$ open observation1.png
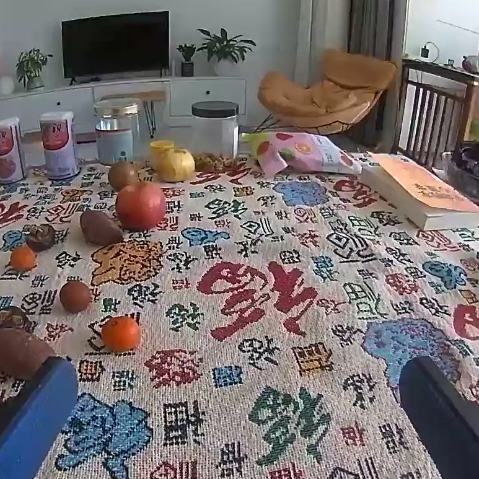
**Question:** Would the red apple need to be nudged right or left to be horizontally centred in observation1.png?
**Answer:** right

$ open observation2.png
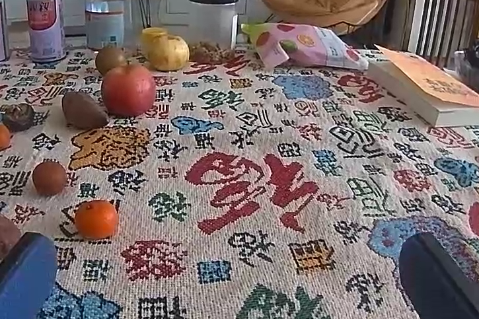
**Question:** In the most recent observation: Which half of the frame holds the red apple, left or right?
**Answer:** left

